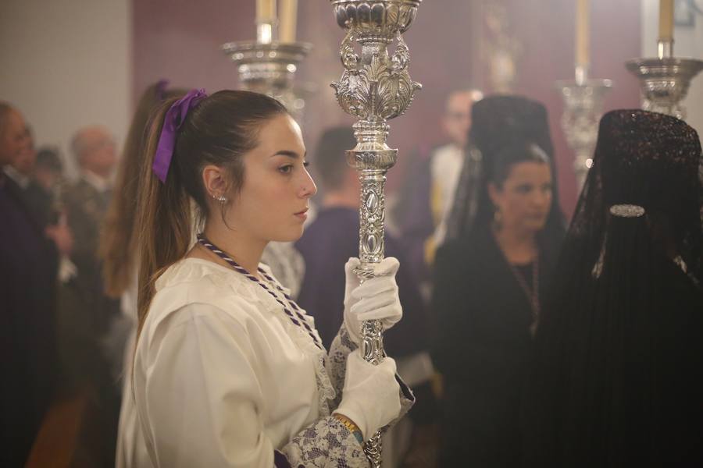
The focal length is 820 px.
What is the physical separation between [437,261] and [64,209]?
229cm

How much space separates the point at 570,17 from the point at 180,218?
11.4 ft

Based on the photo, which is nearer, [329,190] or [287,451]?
[287,451]

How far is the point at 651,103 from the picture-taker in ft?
6.82

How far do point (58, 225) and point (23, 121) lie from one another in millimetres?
762

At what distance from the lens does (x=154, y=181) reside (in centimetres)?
179

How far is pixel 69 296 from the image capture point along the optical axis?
4.16 metres

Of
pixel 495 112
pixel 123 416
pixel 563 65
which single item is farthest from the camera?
pixel 563 65

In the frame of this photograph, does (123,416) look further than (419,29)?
No

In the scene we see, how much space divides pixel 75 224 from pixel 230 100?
2848 mm

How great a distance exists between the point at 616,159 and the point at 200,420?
3.83 ft

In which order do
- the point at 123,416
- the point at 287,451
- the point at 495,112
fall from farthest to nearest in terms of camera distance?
1. the point at 495,112
2. the point at 123,416
3. the point at 287,451

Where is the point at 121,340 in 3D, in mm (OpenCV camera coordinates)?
(-1168, 541, 4156)

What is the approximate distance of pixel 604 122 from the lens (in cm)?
204

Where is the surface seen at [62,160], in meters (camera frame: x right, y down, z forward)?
(-1.63, -0.42, 4.63)

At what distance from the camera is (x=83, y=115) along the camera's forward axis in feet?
16.9

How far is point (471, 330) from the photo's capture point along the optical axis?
2.72 meters

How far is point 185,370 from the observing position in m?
1.56

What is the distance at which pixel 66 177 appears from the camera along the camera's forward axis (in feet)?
14.9

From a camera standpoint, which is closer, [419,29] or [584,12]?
[584,12]

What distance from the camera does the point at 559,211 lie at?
8.70ft

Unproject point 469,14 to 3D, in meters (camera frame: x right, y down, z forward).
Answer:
(0.76, -1.42, 5.29)

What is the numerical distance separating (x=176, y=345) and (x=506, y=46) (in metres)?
3.92
